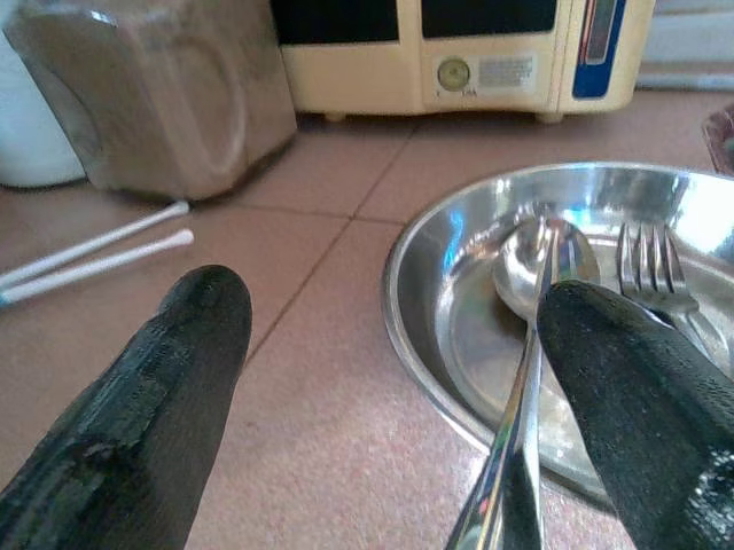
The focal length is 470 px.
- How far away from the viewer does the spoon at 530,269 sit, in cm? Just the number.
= 17.8
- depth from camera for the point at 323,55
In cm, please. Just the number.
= 30.3
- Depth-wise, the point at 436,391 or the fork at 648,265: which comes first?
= point at 436,391
